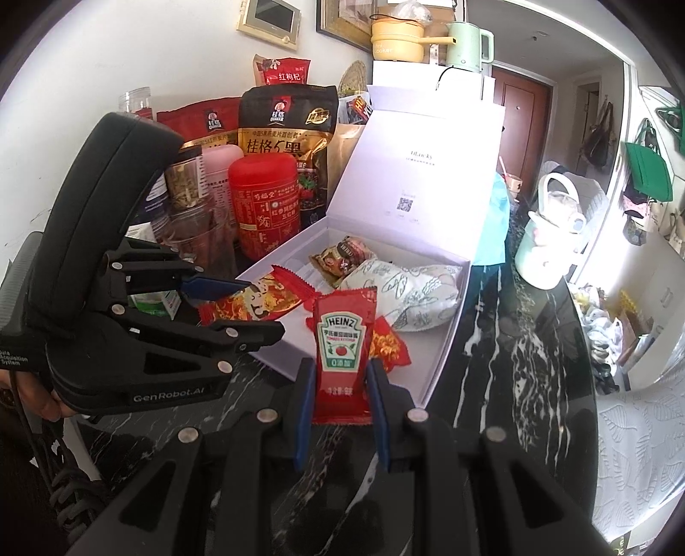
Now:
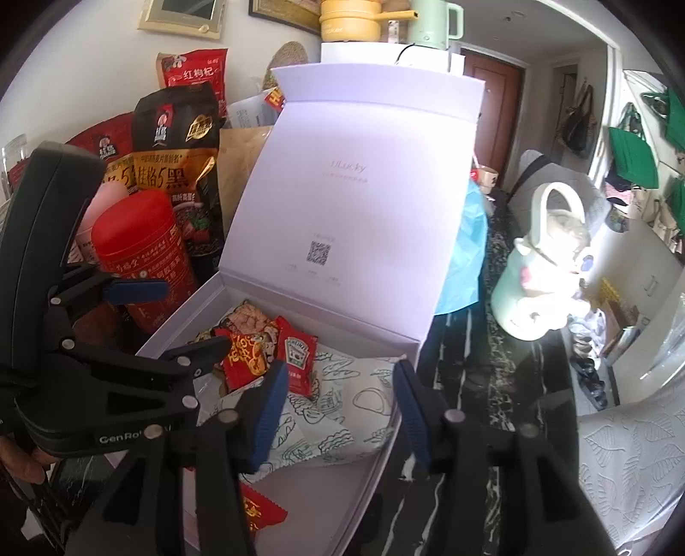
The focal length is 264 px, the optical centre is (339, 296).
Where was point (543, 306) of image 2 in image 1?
[551, 255]
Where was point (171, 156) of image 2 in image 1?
[290, 133]
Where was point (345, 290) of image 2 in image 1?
[422, 227]
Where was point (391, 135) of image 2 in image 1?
[448, 138]
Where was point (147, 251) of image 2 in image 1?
[282, 188]
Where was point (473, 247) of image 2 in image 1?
[501, 213]
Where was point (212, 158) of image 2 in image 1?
[325, 140]
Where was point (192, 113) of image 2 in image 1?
[310, 105]
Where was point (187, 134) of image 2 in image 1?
[307, 119]
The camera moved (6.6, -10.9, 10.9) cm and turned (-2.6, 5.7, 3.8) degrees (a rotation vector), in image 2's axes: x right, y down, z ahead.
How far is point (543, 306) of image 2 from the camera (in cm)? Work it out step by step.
Match in image 1: (551, 255)
Lens distortion: too large to triangulate
Depth by eye ≈ 22.3 cm
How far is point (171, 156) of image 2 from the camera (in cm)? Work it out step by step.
Match in image 1: (290, 133)
Lens distortion: too large to triangulate
Depth by eye ≈ 23.3 cm
